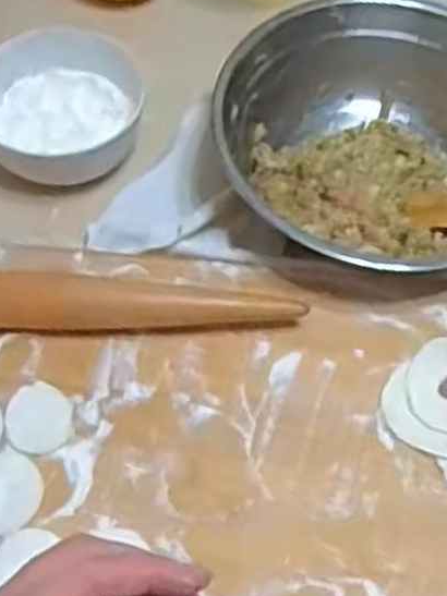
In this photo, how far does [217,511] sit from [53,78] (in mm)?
319

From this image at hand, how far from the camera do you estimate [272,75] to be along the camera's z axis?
0.57 meters

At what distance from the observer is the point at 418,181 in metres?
0.53

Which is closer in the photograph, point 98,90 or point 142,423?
point 142,423

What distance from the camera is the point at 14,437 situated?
1.519 ft

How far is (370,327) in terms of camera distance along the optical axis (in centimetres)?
50.7

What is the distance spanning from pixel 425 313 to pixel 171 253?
156 mm

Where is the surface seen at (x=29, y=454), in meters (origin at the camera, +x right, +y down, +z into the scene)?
(-0.105, 0.085, 0.460)

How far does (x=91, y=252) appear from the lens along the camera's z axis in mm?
526

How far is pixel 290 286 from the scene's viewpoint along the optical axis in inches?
20.40

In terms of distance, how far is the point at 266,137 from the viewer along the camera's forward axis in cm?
57.7

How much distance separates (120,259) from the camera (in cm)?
52.2

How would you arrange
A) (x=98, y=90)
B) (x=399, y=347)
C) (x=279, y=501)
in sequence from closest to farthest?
(x=279, y=501)
(x=399, y=347)
(x=98, y=90)

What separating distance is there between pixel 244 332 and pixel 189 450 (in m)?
0.08

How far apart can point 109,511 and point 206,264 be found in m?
0.16

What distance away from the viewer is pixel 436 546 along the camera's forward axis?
17.31 inches

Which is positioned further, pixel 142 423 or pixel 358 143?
pixel 358 143

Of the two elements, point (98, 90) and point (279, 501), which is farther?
point (98, 90)

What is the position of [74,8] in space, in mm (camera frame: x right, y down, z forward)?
(-115, -222, 673)

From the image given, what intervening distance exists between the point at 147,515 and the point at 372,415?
0.447ft

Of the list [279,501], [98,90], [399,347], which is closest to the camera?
[279,501]

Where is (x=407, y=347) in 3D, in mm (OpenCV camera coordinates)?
(107, 29, 500)

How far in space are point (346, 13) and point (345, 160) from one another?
109 millimetres
